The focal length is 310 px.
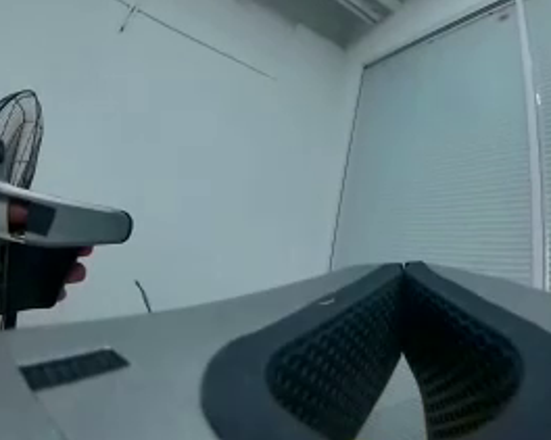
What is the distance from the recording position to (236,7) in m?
1.867

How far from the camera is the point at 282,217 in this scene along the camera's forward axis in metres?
1.881

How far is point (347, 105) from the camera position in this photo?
6.406ft

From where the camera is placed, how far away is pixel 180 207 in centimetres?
170.3

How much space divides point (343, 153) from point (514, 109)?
1112 mm

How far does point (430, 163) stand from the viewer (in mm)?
1234

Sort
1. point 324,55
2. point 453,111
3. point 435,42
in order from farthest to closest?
point 324,55, point 435,42, point 453,111

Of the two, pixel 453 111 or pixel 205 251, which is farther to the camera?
pixel 205 251

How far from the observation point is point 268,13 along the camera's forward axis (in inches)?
76.73

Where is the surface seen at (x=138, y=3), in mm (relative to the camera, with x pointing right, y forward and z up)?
(-890, 1624, 1135)

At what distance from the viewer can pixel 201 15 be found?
1.772 m

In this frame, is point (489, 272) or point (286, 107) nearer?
point (489, 272)

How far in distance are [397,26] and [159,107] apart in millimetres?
1478

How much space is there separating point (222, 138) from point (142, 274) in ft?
2.579

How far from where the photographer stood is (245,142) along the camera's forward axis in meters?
1.848

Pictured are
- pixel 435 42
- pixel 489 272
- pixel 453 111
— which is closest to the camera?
pixel 489 272

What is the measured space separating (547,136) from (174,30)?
1.978 metres

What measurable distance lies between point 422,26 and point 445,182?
97.8cm

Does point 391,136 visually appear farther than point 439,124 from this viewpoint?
Yes

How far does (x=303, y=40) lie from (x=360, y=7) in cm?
47.9

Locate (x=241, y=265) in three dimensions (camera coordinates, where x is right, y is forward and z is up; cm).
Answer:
(-17.8, 178.8, -23.6)

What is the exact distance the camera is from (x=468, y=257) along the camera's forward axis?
39.91 inches

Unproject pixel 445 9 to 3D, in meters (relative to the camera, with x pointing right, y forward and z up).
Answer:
(0.839, 1.239, 1.094)
